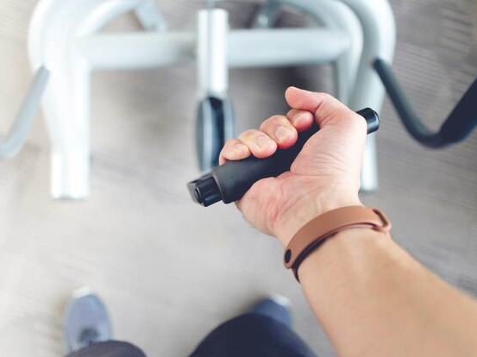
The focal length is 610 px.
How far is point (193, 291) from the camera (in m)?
1.371
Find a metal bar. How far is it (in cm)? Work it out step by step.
Location: (236, 49)
Opposite edges: (78, 52), (345, 44)
Size in pixels = sqrt((345 - 78)^2 + (52 - 44)^2) = 267 px
Real size: about 54.3 cm
Depth = focal length * real size / size in pixels = 610 * 54.3 / 267 = 124.1 cm
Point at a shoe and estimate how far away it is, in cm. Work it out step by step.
Location: (84, 321)
Opposite edges: (82, 347), (88, 288)
Size in pixels = sqrt((88 - 82)^2 + (347 - 288)^2) = 59 px
Real size: about 13.2 cm
Depth = focal length * real size / size in pixels = 610 * 13.2 / 59 = 136.5 cm
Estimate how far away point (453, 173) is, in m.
1.402
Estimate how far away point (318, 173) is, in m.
0.875
